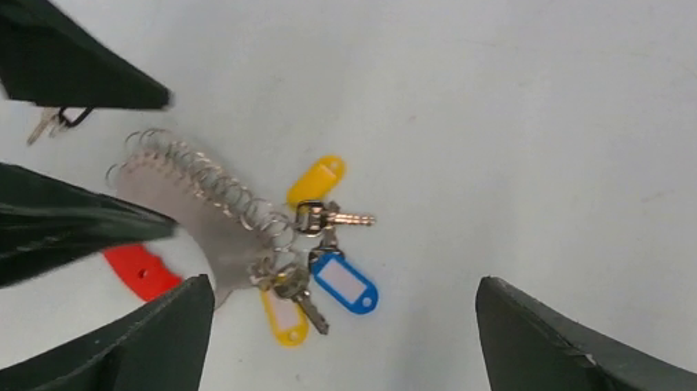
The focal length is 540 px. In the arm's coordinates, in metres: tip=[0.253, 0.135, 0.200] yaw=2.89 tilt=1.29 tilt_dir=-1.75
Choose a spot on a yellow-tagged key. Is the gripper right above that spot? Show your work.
Yellow-tagged key: pixel (324, 175)
Where the gripper would land: (420, 373)
Gap right in the image: about -0.058 m
Gap up in the image: about 0.133 m
Image right, in the arm's axes = (cos(yaw), sin(yaw)) = (cos(2.89), sin(2.89)) = (-0.969, 0.249)
Image up, in the arm's axes = (-sin(yaw), cos(yaw)) = (-0.249, -0.969)
Move = gap right * image right + gap up * image up = -0.058 * (-0.969, 0.249) + 0.133 * (-0.249, -0.969) = (0.023, -0.143) m
Goal = tip + move = (0.253, 0.135) + (0.023, -0.143) = (0.276, -0.008) m
Distance to move = sqrt(0.023^2 + (-0.143)^2) = 0.145 m
Lined up (within 0.02 m)? 0.145 >= 0.02, so no
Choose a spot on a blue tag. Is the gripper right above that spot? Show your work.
Blue tag: pixel (334, 271)
Where the gripper would land: (420, 373)
Gap right in the image: about -0.051 m
Gap up in the image: about 0.064 m
Image right, in the arm's axes = (cos(yaw), sin(yaw)) = (cos(2.89), sin(2.89)) = (-0.969, 0.249)
Image up, in the arm's axes = (-sin(yaw), cos(yaw)) = (-0.249, -0.969)
Move = gap right * image right + gap up * image up = -0.051 * (-0.969, 0.249) + 0.064 * (-0.249, -0.969) = (0.033, -0.075) m
Goal = tip + move = (0.253, 0.135) + (0.033, -0.075) = (0.286, 0.060) m
Distance to move = sqrt(0.033^2 + (-0.075)^2) = 0.082 m
Lined up (within 0.02 m)? 0.082 >= 0.02, so no
